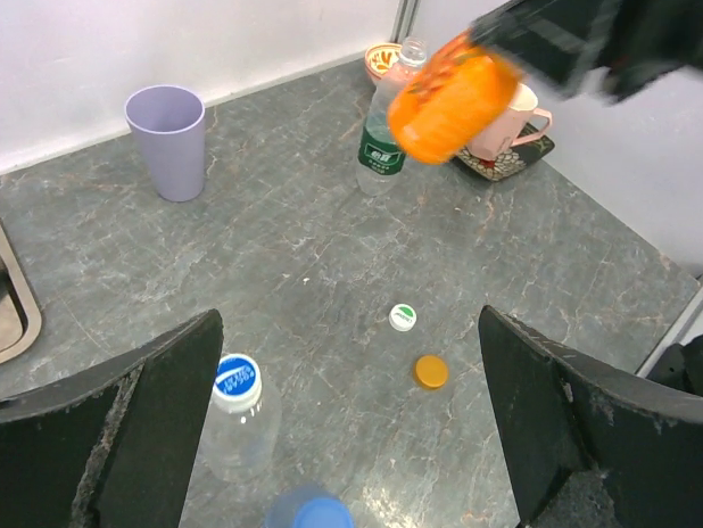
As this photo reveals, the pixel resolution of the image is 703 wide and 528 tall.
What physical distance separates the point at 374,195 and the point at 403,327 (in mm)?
219

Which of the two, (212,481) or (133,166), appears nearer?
(212,481)

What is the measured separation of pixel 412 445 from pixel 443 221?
327 millimetres

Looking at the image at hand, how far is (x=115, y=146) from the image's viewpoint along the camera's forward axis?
637mm

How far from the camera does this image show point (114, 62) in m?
0.602

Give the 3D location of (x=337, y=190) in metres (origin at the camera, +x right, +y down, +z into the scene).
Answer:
(-0.021, -0.108, 0.660)

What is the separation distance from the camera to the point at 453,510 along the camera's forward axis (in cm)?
44.0

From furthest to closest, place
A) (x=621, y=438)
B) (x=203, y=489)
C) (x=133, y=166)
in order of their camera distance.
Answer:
1. (x=133, y=166)
2. (x=203, y=489)
3. (x=621, y=438)

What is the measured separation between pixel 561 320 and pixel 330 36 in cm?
64.2

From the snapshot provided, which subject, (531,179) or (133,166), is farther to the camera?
(531,179)

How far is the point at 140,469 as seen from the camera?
0.094 meters

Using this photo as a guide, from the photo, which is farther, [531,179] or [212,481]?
[531,179]

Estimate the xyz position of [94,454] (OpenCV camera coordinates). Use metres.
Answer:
(-0.045, 0.033, 0.078)

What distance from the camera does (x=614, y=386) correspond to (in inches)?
3.30

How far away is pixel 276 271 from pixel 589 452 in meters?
0.502

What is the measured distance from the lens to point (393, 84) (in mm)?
524

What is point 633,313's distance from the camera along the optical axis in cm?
62.0

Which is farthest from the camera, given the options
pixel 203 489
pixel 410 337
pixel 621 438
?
pixel 410 337

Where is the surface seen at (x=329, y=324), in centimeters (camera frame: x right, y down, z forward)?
(-2.6, 7.2, 53.3)

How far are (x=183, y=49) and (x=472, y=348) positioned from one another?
0.590 meters

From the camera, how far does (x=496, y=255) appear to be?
0.639 meters

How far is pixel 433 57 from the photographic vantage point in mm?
303

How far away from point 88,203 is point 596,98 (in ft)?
2.547
